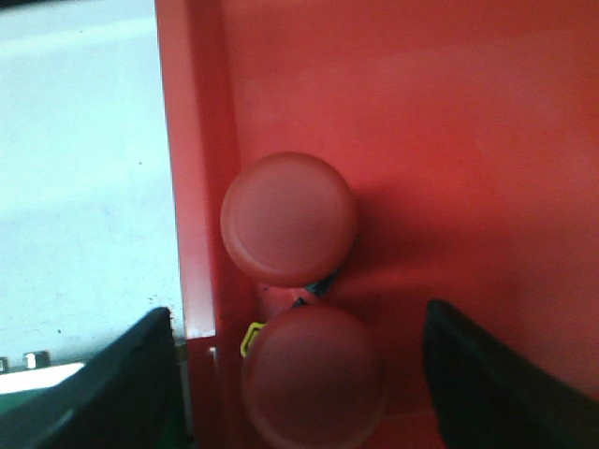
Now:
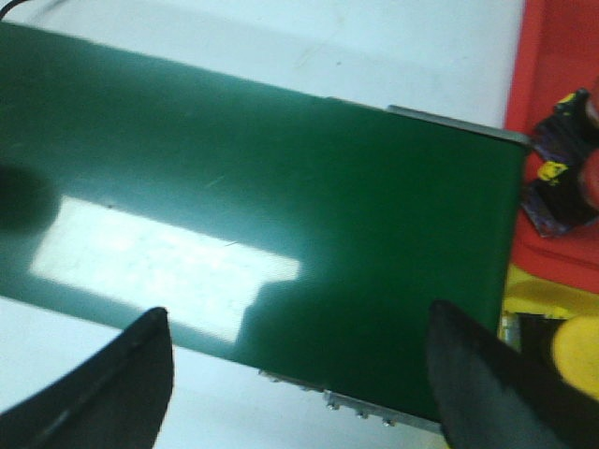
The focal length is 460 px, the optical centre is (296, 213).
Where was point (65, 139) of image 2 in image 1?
out of view
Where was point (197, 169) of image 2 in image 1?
out of view
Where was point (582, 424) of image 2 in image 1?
on the gripper
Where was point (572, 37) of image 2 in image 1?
[277, 68]
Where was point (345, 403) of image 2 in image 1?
out of view
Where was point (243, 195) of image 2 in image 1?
out of view
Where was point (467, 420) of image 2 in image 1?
on the gripper
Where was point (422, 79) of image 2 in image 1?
[88, 223]
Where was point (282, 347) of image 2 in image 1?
out of view
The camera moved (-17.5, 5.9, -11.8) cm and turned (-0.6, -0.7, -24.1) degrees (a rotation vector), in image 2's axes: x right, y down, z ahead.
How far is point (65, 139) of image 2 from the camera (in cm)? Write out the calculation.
Match in image 1: out of view, so can't triangulate
Estimated depth ≈ 24.7 cm
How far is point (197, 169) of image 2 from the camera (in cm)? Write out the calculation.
Match in image 1: out of view, so can't triangulate
Estimated depth ≈ 24.4 cm
